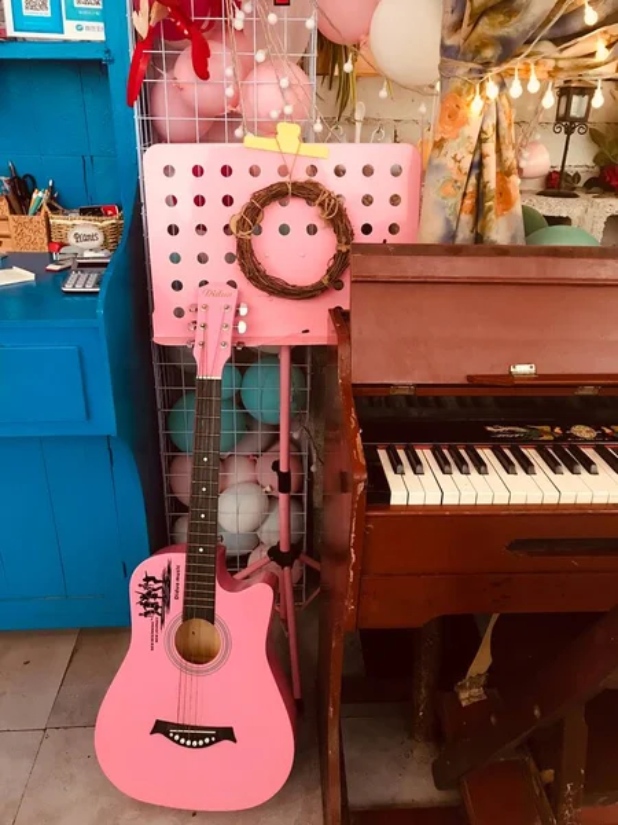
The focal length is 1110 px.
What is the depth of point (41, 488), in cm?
229.2
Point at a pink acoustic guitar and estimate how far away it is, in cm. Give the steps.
Pixel: (198, 646)
Endpoints: (194, 807), (210, 288)
Apparent size = √((210 − 194)² + (807 − 288)²) = 519 px
Physical size ≈ 96.0 cm
Distance = focal length × physical size / apparent size = 1110 × 96.0 / 519 = 205.3 cm
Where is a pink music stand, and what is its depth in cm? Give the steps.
Pixel: (280, 246)
Endpoints: (272, 151), (297, 696)
Apparent size = √((297 − 272)² + (696 − 151)²) = 546 px
Physical size ≈ 100.4 cm
Distance = focal length × physical size / apparent size = 1110 × 100.4 / 546 = 204.1 cm
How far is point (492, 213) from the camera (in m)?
2.05
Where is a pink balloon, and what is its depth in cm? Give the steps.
Pixel: (217, 79)
Endpoints: (188, 103), (245, 44)
Apparent size = √((245 − 188)² + (103 − 44)²) = 82 px
Physical size ≈ 15.4 cm
Distance = focal length × physical size / apparent size = 1110 × 15.4 / 82 = 208.5 cm
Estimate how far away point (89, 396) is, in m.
2.07
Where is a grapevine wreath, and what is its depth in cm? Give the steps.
Pixel: (328, 216)
Endpoints: (236, 250), (350, 224)
Apparent size = √((350 − 236)² + (250 − 224)²) = 117 px
Physical size ≈ 21.2 cm
Distance = focal length × physical size / apparent size = 1110 × 21.2 / 117 = 201.1 cm
